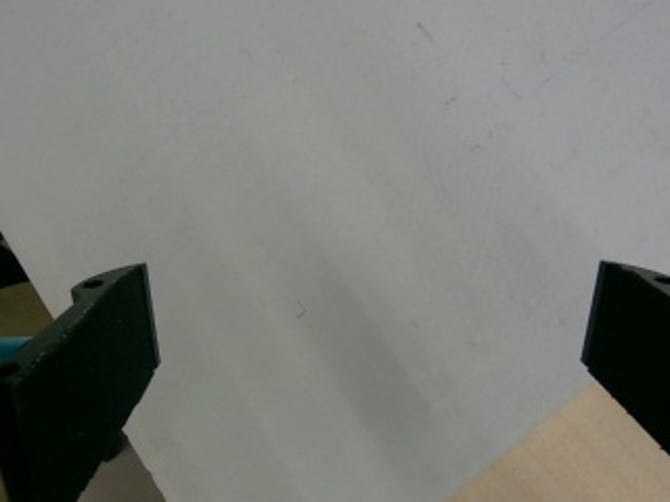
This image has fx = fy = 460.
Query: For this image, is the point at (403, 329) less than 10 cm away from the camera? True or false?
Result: False
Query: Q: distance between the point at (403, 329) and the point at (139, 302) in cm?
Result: Roughly 14.4 cm
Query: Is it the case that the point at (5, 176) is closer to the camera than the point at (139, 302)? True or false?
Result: False
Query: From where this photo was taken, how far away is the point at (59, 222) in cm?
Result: Roughly 22.7 cm
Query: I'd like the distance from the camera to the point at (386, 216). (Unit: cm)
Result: Roughly 22.3 cm
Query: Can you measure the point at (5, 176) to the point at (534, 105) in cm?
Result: Roughly 27.6 cm
